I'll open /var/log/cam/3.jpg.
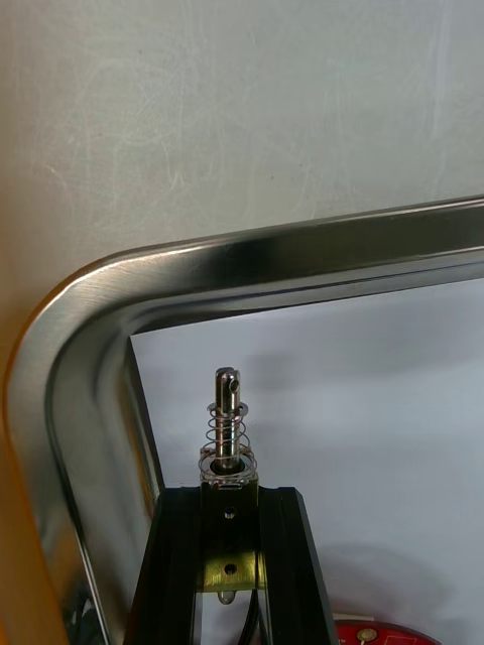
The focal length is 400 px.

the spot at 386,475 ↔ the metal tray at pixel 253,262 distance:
89 millimeters
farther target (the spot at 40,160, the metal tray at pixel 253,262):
The spot at 40,160
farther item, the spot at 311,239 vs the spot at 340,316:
The spot at 340,316
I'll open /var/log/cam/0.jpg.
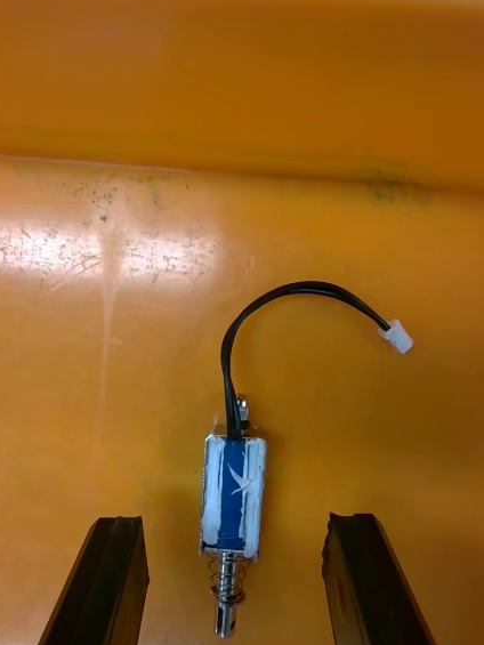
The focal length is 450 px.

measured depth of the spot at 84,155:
122 millimeters
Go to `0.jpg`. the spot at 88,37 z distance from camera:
72 millimeters
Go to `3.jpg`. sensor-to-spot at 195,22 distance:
102 millimeters
